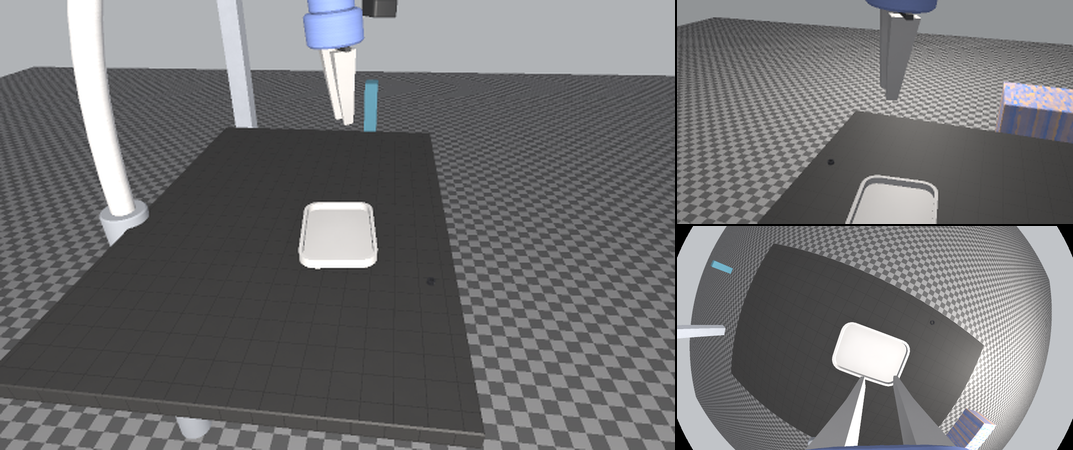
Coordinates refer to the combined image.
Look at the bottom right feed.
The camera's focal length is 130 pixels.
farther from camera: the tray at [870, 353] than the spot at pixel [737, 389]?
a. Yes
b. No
b.
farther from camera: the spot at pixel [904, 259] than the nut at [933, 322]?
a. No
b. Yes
b.
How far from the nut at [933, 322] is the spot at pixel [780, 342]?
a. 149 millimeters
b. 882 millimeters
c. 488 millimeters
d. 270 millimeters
c.
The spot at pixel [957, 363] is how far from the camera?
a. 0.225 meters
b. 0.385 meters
b.
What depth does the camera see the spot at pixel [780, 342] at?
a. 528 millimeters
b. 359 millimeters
b.
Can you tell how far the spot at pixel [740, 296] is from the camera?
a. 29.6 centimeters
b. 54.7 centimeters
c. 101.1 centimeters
c.
